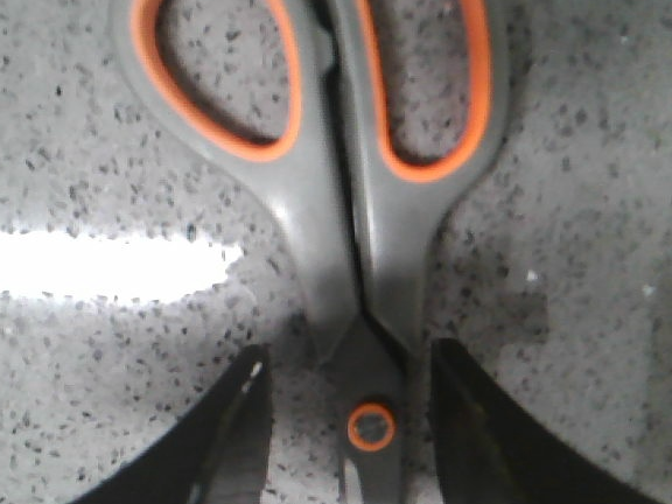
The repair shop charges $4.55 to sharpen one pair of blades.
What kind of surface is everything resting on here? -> It's a grey surface speckled with darker spots.
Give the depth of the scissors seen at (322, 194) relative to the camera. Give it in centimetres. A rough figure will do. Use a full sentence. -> The distance from the camera to the scissors seen at (322, 194) is 12 cm.
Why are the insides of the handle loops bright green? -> They aren't green; the insides of the handle loops are orange.
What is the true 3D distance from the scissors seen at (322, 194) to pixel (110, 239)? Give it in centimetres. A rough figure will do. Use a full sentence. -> The distance of the scissors seen at (322, 194) from pixel (110, 239) is about 5 cm.
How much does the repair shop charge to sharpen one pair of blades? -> The repair shop charges $4.55 for that.
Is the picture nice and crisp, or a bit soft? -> A bit soft and blurry.
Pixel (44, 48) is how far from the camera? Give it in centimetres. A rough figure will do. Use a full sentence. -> The camera depth at pixel (44, 48) is 12 cm.
